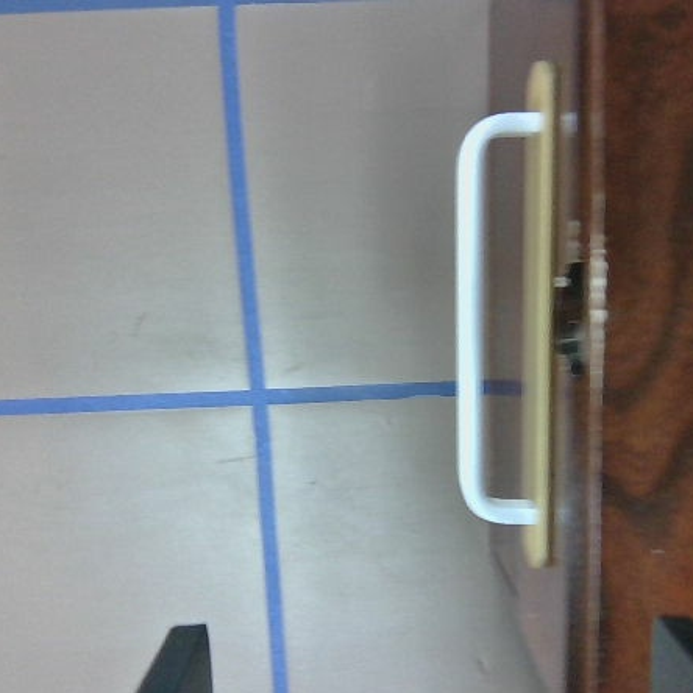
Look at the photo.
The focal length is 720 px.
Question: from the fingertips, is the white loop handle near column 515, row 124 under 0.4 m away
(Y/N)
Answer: Y

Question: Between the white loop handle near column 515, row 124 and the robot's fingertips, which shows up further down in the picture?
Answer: the robot's fingertips

